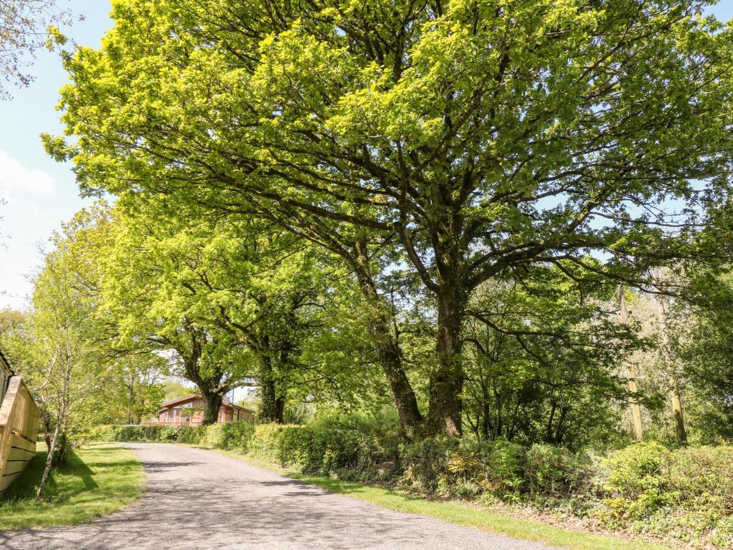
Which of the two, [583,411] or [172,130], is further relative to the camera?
[583,411]

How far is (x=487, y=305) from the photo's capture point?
14227 mm

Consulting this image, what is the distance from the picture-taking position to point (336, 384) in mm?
20281

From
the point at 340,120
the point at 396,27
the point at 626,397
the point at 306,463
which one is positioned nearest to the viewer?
the point at 340,120

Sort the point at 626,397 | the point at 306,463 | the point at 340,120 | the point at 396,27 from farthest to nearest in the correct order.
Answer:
the point at 306,463 > the point at 626,397 > the point at 396,27 > the point at 340,120

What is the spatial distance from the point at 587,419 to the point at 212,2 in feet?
55.2

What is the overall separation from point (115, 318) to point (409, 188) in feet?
59.7

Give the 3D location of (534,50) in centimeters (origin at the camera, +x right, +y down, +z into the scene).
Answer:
(291, -389, 785)

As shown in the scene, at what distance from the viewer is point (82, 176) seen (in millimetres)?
9523

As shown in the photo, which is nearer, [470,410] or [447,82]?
[447,82]

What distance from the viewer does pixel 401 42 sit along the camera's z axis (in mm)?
10758

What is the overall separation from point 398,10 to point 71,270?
949 centimetres

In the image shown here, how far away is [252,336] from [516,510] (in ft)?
47.6

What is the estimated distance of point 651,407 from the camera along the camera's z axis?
37.9 feet

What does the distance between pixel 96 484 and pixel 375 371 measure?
28.8 ft

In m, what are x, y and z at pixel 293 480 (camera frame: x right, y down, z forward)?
(-2.12, 5.99, 13.22)

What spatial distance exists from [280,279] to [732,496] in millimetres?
15044

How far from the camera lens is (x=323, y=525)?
7.39m

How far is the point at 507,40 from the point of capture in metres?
7.57

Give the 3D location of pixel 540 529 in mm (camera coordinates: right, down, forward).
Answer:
(2918, 4265, 7586)

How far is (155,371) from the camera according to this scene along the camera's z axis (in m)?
34.2

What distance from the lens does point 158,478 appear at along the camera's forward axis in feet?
40.8

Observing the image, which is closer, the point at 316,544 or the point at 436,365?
the point at 316,544
